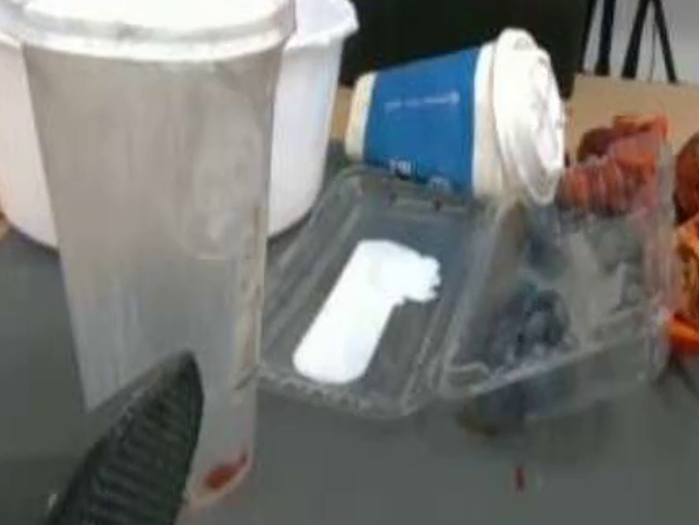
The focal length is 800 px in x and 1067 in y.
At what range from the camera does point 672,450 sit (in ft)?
1.05

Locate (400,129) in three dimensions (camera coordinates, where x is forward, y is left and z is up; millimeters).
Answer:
(522, -34, 65)

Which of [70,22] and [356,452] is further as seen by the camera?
[356,452]

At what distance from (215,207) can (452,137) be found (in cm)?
27.0

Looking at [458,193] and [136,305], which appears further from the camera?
[458,193]

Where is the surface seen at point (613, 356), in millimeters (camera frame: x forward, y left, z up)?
(296, -102, -27)

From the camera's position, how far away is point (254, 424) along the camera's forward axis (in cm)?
33.8

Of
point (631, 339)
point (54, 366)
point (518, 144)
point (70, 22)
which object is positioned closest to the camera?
point (70, 22)

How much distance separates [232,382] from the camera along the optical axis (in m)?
0.29

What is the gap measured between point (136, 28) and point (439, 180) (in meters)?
0.31

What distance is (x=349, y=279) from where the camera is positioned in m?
0.43

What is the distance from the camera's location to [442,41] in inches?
28.18

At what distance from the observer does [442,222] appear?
0.49 m

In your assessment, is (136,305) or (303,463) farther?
(303,463)

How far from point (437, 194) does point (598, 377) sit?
217 mm

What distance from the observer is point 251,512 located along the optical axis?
29.6 centimetres

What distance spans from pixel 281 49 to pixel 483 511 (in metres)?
0.14

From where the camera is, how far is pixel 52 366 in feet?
1.21

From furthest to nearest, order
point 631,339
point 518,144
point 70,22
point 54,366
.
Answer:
point 518,144
point 54,366
point 631,339
point 70,22

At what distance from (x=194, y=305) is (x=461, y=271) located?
20.5 cm

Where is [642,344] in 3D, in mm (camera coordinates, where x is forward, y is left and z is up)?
(291, -112, -24)

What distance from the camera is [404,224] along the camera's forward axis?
1.588 ft

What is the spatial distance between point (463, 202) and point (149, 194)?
281 mm
